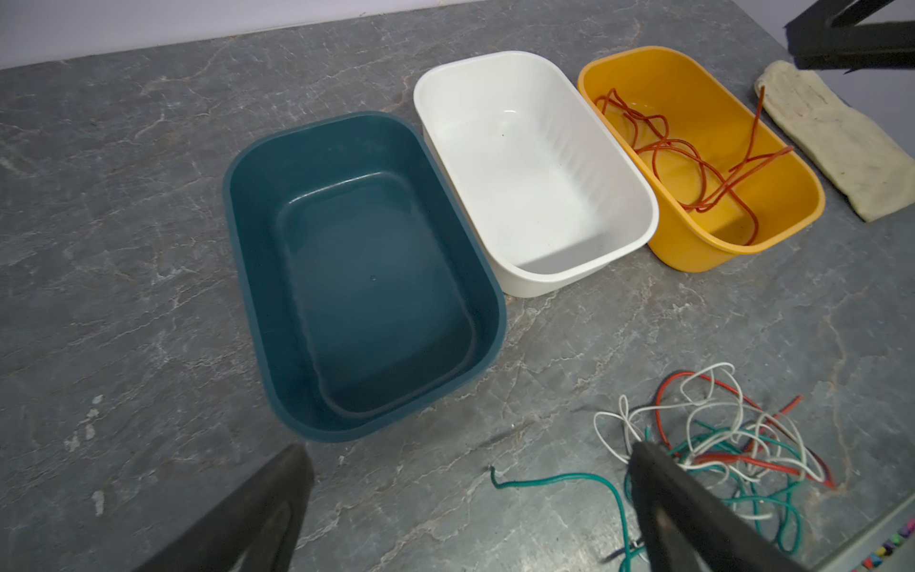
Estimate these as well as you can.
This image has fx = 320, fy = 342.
Does the direction the gripper faces take it within 50 mm of the blue tray at <376, 302>? Answer: No
Operator question: is the white tray at <554, 193> to the gripper's left in this view? Answer: No
What is the up/down distance the TCP must travel in the tool frame to align with the white tray at <554, 193>? A rough figure will do. Answer: Up: 9 mm
Given the gripper's current pointing direction, how far ahead of the fingertips is the blue tray at <376, 302>? A rough figure will do. Answer: 189 mm
What distance separates the white tray at <554, 193> from the camera? A rough figure will do. Answer: 356 mm
